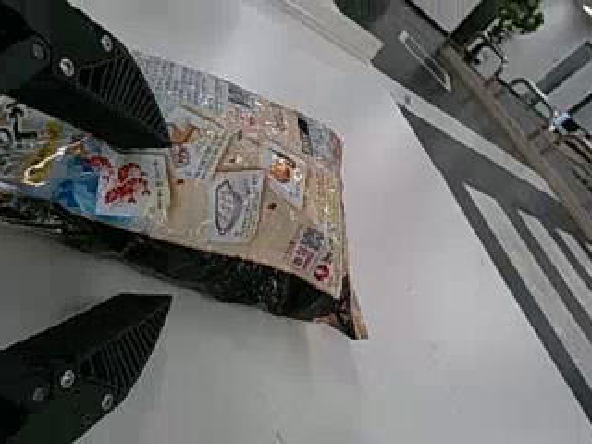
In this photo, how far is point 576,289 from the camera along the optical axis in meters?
3.45

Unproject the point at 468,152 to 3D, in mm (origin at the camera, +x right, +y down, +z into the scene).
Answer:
(1785, -718, 4116)

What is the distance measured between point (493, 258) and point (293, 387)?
280.6 centimetres

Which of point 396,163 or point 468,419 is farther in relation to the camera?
point 396,163

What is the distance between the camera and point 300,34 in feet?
2.02

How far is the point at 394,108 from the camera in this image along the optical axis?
0.67 meters

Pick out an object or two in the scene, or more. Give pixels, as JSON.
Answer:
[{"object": "snack bag", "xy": [245, 195]}]

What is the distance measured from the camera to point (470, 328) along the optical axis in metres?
0.37

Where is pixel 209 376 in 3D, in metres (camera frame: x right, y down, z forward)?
(-0.042, 0.075, 0.196)

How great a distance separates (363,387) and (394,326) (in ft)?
0.23

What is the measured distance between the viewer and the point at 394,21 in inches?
261.57

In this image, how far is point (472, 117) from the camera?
5.48m

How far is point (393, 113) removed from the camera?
25.10 inches

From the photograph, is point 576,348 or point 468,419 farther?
point 576,348

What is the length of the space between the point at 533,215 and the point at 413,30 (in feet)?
15.05

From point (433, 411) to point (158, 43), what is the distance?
1.221 feet

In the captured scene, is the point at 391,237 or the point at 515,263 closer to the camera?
the point at 391,237

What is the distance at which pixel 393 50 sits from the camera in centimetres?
504.1
